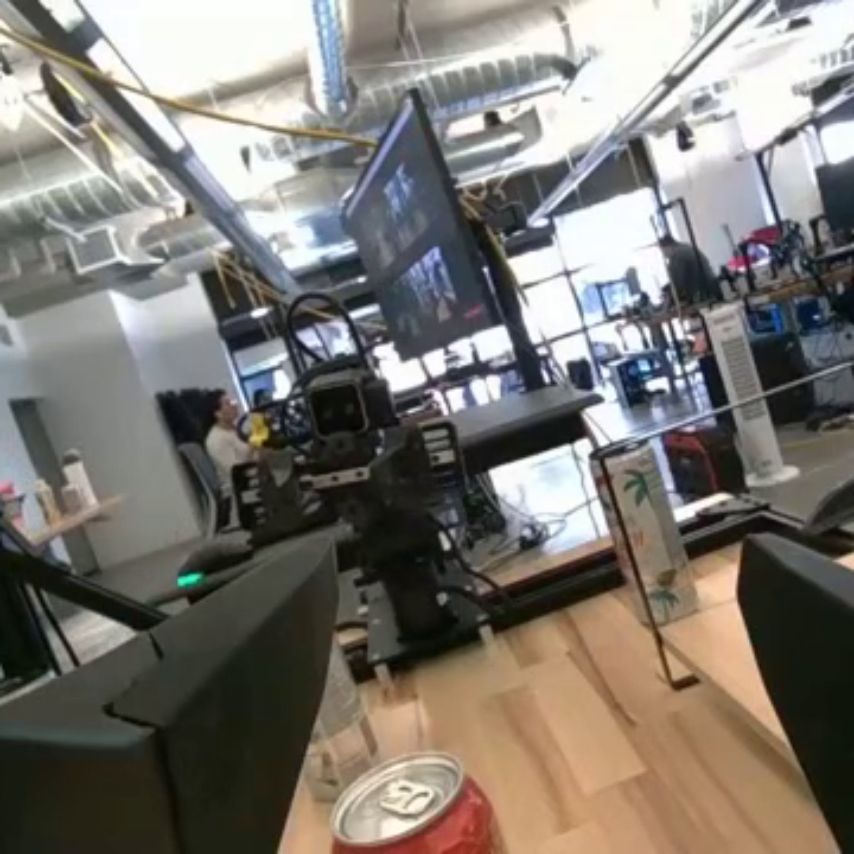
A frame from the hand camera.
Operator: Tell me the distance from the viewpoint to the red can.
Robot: 28.3 cm
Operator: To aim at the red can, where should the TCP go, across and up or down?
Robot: Left by 3.3 cm, down by 17.4 cm
